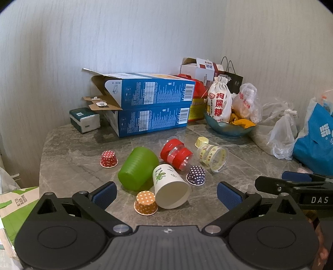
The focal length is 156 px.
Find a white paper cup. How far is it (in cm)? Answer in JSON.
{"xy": [170, 186], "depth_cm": 27.9}
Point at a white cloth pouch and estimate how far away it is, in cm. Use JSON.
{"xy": [220, 99], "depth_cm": 57.7}
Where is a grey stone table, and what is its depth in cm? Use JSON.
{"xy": [68, 157], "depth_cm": 40.3}
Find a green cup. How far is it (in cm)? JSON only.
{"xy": [137, 168], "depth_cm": 32.1}
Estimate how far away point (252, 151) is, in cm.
55.0
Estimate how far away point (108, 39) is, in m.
0.536
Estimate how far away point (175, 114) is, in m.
0.623
